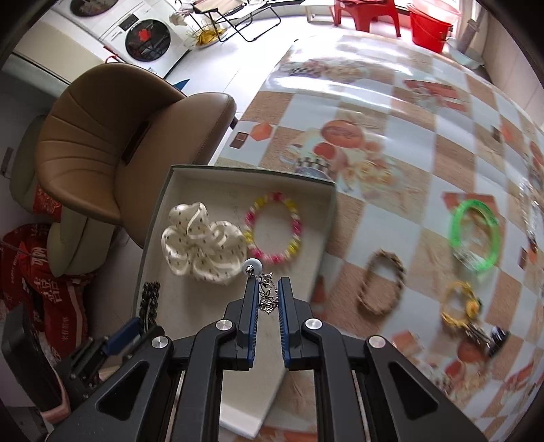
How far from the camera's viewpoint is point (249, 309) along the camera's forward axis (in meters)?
0.088

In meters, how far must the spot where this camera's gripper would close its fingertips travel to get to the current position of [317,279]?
0.080

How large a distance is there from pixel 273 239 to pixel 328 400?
0.174m

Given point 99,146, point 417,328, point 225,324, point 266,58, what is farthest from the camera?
point 266,58

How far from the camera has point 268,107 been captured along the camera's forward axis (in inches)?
9.88

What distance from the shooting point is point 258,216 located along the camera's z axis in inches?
8.58

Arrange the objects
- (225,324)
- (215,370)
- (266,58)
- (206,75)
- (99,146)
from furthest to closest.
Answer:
1. (206,75)
2. (266,58)
3. (99,146)
4. (225,324)
5. (215,370)

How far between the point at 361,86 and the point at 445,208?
0.189 meters

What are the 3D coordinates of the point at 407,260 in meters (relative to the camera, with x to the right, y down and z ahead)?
(0.134, 0.027, 0.166)

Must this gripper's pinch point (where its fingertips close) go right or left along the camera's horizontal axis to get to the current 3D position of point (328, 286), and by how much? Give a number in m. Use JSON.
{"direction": "right", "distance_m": 0.058}

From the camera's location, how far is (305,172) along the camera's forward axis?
0.218m

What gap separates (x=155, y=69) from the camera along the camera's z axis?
1.275 metres

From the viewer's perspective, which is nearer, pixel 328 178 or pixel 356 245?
pixel 356 245

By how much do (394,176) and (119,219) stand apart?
0.674 meters

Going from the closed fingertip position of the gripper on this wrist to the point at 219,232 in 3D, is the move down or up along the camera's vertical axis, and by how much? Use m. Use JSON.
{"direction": "up", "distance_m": 0.036}

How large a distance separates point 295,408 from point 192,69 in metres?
2.070

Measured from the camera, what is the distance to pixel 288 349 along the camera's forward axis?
0.066 metres

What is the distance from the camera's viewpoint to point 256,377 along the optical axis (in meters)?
0.190

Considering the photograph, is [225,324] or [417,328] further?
[417,328]

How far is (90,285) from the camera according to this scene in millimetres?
1182

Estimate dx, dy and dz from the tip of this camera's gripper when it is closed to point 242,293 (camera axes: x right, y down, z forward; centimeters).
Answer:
(-2.7, 2.6, 7.9)

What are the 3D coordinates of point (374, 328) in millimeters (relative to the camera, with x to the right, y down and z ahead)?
(102, 92, 165)

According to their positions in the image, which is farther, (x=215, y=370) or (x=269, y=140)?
(x=269, y=140)

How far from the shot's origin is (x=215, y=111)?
461 mm

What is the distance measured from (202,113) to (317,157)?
414 millimetres

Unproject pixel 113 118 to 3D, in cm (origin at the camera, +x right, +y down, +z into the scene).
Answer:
(-55.1, -41.0, 51.3)

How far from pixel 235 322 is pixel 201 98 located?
0.610 metres
